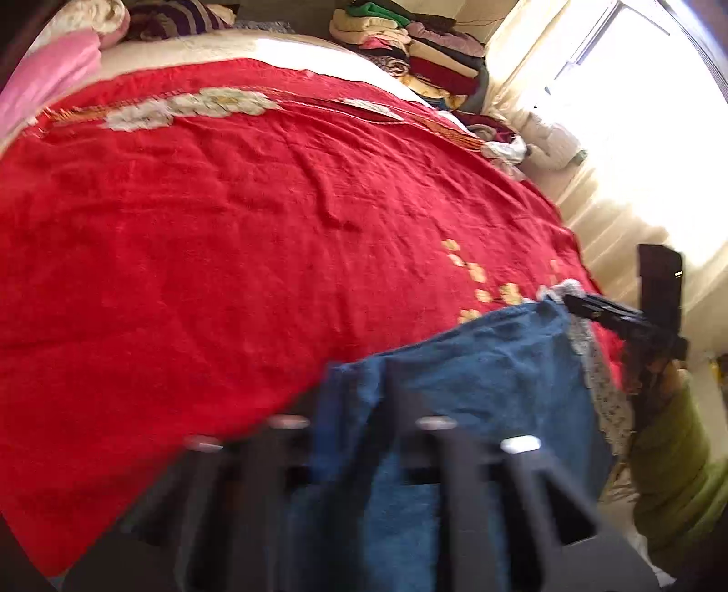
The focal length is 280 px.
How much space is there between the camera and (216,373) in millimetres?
100

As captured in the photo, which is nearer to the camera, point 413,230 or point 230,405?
point 230,405

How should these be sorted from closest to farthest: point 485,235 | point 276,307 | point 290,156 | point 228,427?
point 228,427
point 276,307
point 290,156
point 485,235

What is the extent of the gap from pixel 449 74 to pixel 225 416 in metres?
1.857

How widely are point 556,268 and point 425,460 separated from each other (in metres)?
0.335

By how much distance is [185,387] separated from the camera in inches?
3.59

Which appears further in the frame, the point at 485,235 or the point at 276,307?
the point at 485,235

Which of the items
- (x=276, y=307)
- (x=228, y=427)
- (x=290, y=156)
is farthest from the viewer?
(x=290, y=156)

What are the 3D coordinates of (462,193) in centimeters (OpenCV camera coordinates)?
(11.7, -12.7, 29.7)

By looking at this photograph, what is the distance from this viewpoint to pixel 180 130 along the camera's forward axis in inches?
6.46

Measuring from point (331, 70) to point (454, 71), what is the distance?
4.120 feet

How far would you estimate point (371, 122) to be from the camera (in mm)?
309

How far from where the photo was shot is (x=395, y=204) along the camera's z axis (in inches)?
8.50

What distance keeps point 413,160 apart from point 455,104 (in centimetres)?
160.3

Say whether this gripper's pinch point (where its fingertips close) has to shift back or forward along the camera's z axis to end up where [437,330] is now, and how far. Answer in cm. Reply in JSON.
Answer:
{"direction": "forward", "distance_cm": 3.2}

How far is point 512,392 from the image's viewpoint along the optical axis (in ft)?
0.445

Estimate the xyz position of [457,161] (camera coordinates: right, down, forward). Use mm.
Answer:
(130, -194, 338)

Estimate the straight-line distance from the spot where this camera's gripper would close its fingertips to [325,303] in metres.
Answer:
0.040

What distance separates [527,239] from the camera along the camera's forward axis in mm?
288

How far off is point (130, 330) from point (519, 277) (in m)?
0.290

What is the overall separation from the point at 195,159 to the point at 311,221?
0.100 m

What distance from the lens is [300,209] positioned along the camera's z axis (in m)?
0.167

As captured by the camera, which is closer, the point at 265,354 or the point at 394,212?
the point at 265,354

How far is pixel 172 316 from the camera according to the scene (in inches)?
4.01

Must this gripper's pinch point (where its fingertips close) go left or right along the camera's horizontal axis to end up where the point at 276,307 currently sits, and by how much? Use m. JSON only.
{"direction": "left", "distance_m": 0.040}

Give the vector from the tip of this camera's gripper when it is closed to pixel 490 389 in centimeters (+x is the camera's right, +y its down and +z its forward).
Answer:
(6.8, 1.1, 0.2)

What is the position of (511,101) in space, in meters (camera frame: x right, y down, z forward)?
(0.904, -1.217, 1.202)
